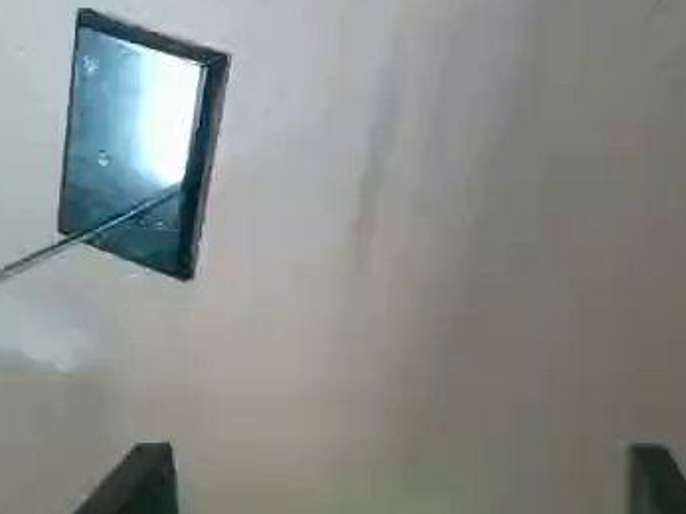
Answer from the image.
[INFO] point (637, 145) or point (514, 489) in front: Point (637, 145)
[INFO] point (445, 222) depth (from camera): 23.8 inches
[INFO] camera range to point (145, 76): 24.9 inches
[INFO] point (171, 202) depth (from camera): 26.5 inches
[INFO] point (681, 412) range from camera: 23.5 inches
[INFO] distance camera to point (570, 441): 25.3 inches
